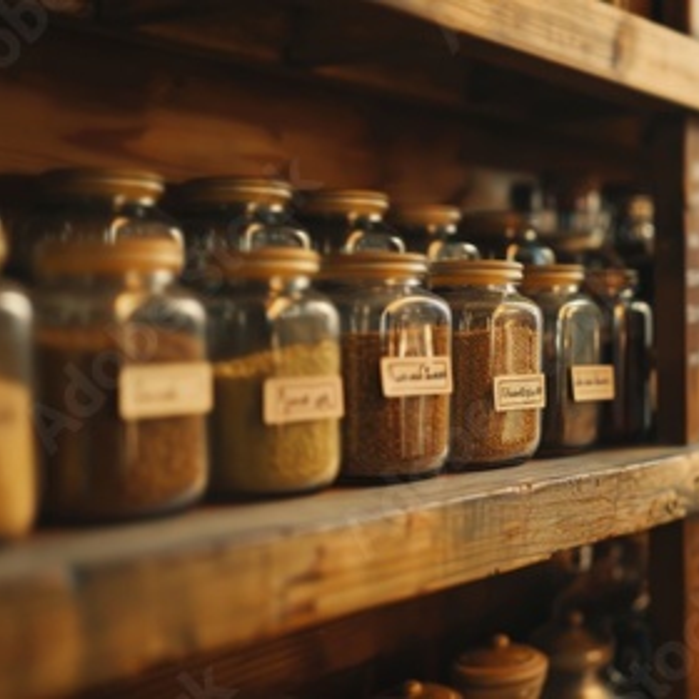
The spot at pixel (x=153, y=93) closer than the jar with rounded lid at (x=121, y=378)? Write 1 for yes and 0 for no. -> 0
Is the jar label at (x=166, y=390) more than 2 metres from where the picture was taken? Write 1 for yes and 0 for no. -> 0
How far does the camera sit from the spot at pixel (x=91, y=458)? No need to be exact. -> 80 centimetres
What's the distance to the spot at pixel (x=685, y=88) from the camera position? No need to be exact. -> 115 centimetres
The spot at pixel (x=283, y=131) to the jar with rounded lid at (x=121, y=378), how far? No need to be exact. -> 41 centimetres
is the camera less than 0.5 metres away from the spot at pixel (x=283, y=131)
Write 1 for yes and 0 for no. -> 0
